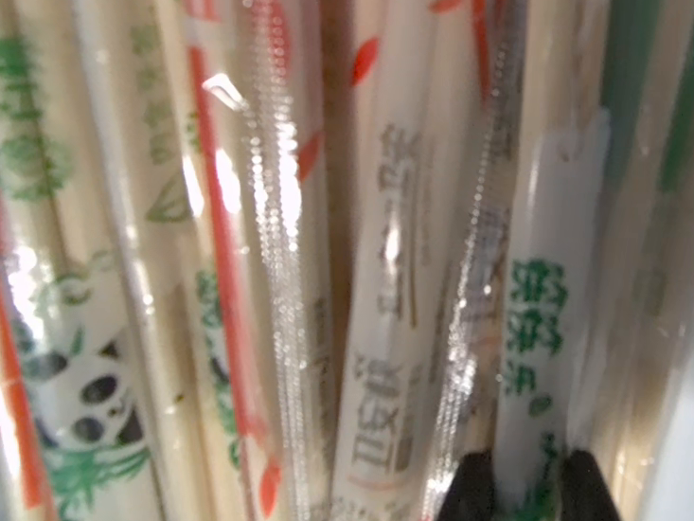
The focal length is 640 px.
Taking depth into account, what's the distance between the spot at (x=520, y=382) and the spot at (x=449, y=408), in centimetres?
1.1 centimeters

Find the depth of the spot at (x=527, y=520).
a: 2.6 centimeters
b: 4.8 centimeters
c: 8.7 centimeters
c

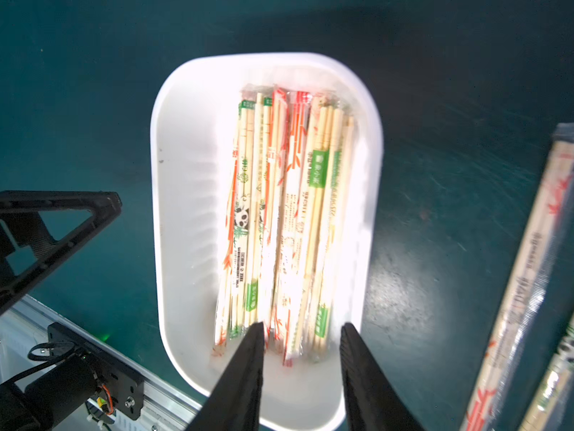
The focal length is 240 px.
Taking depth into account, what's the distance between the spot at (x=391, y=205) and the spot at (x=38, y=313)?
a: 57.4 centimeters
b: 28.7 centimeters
a

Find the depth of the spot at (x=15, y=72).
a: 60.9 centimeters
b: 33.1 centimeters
b

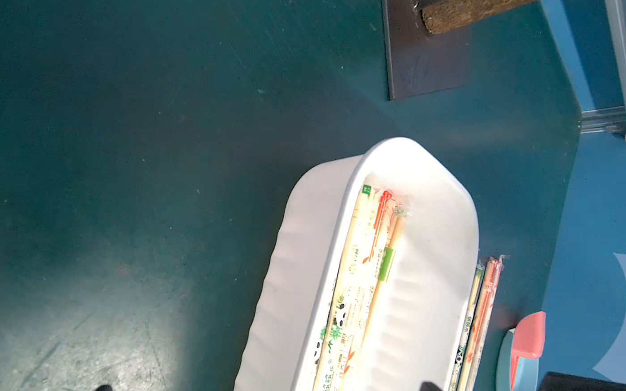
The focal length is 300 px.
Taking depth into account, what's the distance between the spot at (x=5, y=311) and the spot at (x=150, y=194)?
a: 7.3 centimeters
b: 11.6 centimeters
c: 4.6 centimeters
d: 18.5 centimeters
a

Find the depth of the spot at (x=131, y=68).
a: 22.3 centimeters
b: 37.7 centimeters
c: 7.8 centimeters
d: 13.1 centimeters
d

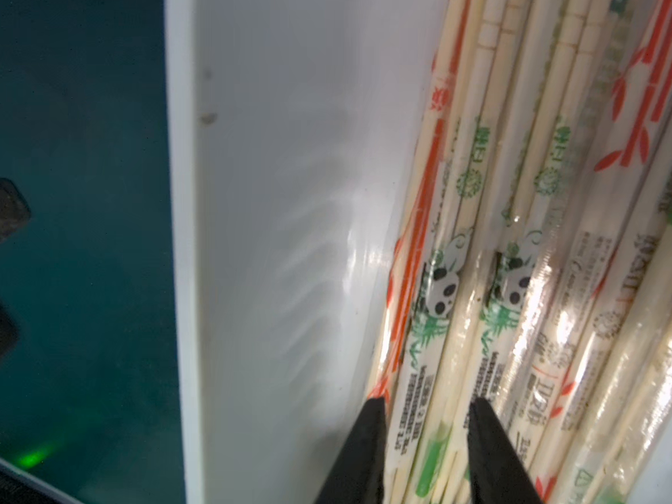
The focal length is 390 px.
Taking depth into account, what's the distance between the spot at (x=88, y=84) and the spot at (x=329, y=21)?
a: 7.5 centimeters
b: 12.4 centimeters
b

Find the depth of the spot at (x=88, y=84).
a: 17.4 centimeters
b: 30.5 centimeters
a

